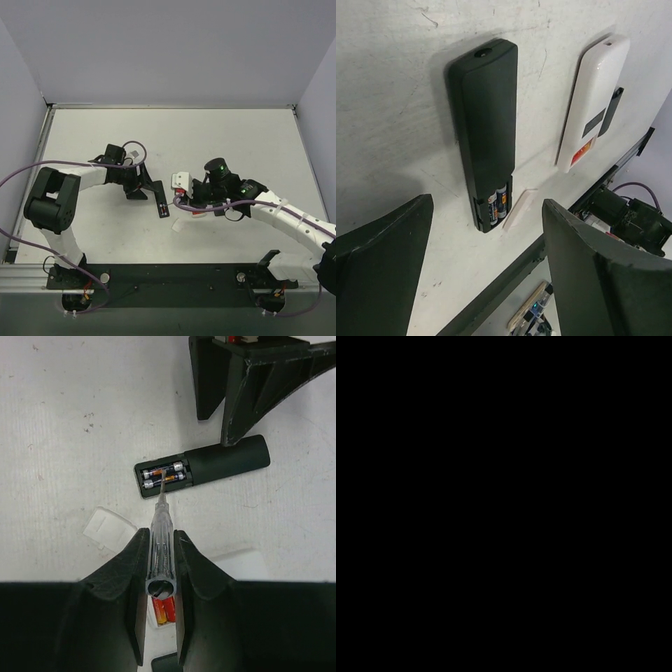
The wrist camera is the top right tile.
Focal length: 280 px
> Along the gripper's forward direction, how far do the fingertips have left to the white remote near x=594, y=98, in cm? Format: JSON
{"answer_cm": 11.0}
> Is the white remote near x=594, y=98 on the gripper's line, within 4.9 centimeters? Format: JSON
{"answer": false}
